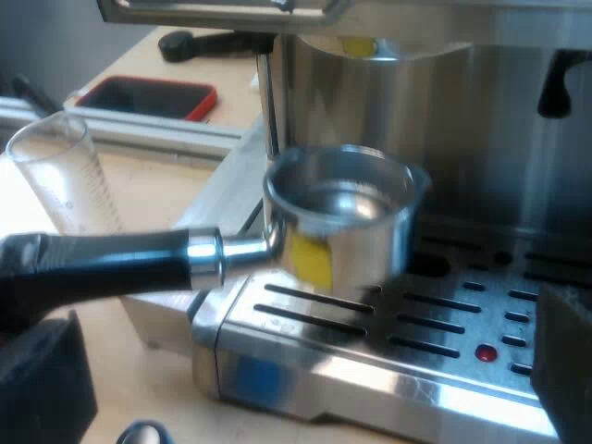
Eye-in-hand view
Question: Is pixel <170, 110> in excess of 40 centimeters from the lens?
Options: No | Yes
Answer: Yes

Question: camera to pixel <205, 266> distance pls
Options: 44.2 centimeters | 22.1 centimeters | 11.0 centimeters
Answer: 22.1 centimeters

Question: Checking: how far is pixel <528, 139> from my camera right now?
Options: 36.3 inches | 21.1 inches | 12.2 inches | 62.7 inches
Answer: 12.2 inches

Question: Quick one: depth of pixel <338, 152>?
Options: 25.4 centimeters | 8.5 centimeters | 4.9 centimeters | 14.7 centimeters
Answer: 25.4 centimeters

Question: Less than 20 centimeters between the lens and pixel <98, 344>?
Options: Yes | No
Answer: No

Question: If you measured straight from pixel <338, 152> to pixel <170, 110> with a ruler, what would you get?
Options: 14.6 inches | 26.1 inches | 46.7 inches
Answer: 14.6 inches

